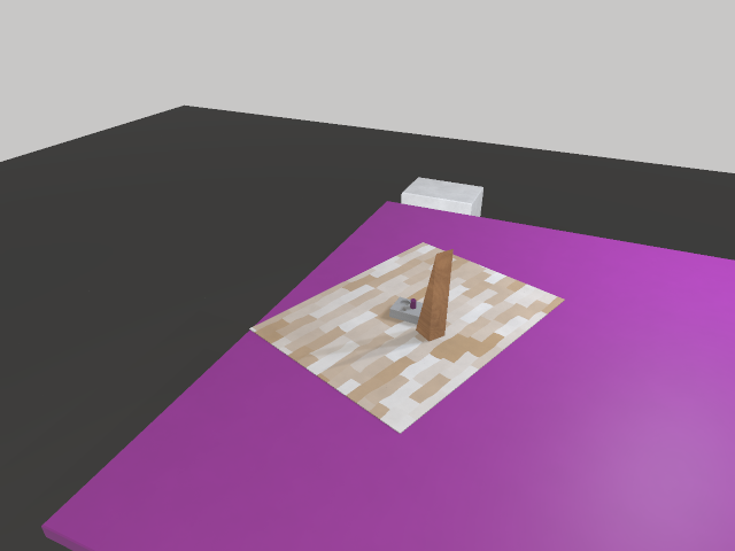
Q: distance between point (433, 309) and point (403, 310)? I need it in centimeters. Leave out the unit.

11.2

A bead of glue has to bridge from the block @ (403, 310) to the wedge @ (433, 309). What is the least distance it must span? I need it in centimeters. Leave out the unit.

0.9

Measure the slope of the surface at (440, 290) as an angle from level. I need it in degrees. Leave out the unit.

90

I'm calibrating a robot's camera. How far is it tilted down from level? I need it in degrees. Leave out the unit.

30

